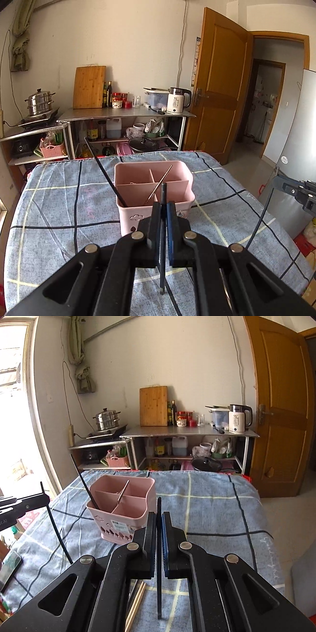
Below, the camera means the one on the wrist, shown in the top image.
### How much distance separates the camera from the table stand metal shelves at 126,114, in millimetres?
1181 millimetres

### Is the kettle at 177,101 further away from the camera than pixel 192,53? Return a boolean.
false

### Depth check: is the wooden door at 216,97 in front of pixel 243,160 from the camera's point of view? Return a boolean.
true

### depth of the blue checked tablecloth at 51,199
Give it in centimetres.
35 centimetres

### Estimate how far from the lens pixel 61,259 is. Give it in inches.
8 inches

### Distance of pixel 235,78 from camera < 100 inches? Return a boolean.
true

